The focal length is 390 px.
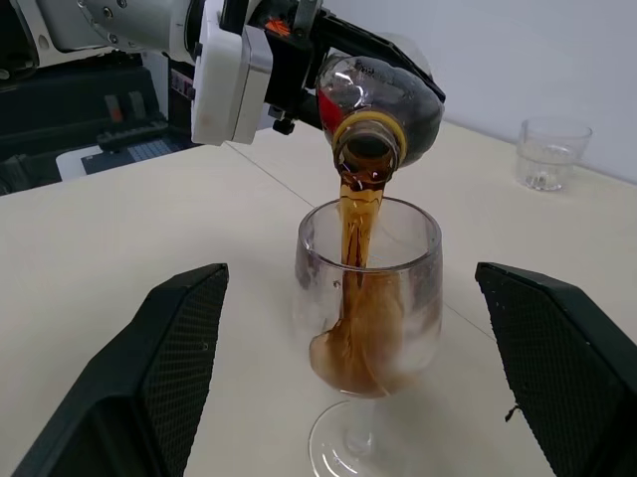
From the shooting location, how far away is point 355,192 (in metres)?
0.17

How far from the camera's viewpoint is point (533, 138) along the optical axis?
1.806ft

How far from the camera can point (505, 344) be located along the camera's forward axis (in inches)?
3.53

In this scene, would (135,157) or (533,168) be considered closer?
(533,168)

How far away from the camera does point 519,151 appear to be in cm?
56.6

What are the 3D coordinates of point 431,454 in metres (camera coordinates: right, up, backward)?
(0.081, -0.146, -0.266)

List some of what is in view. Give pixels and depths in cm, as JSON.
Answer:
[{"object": "dark reddish-brown drink", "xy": [356, 228], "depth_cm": 17.8}]

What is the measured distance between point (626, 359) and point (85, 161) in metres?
1.17

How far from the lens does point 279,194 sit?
1.863ft

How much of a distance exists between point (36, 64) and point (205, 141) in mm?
146

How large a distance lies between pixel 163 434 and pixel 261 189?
535mm

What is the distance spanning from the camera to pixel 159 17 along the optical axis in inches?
8.32

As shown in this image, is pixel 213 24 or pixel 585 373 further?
pixel 213 24

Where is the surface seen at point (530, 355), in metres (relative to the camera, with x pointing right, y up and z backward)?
(0.044, -0.023, -0.078)

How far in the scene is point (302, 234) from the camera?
0.584 feet

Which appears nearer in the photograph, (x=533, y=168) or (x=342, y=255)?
(x=342, y=255)

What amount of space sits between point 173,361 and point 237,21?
13.3 centimetres

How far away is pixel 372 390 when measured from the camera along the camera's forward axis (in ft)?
0.65
